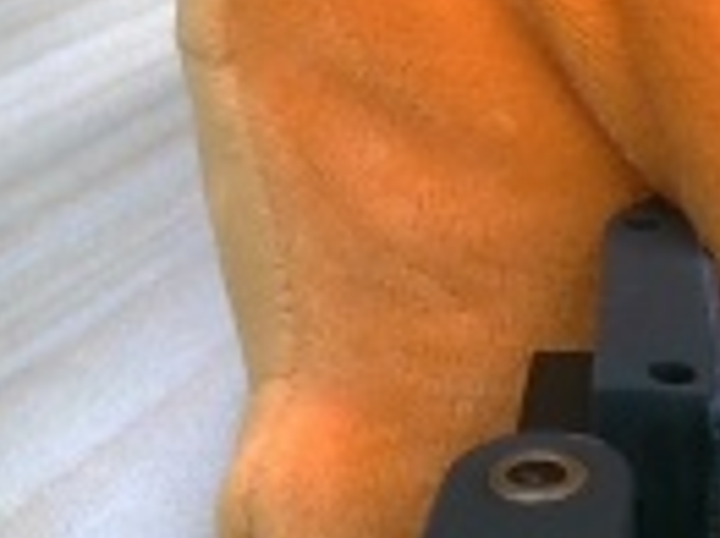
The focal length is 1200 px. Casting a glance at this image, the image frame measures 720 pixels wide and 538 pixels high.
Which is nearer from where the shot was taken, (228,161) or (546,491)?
(546,491)

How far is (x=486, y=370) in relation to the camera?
102 mm

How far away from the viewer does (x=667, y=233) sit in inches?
3.65

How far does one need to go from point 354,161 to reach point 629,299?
27 millimetres

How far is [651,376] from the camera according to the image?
0.251 ft

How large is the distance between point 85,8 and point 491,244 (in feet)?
0.469

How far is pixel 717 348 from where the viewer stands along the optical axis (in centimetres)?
7.8

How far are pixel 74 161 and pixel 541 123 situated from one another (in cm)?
11.9

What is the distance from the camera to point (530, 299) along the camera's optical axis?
101mm

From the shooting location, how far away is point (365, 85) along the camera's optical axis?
3.83 inches

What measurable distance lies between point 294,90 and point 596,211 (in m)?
0.026

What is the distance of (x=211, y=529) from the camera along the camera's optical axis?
0.527 ft

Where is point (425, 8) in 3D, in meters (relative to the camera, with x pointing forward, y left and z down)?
(0.093, -0.005, -0.020)

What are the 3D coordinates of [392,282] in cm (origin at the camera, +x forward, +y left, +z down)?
(10.2, -0.3, 0.1)

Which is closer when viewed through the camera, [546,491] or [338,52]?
[546,491]

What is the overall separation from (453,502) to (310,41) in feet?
0.143

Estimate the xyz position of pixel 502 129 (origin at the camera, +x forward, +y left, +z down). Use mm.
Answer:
(96, -12, -11)

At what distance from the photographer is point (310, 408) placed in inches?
4.23

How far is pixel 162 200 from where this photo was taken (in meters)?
0.195
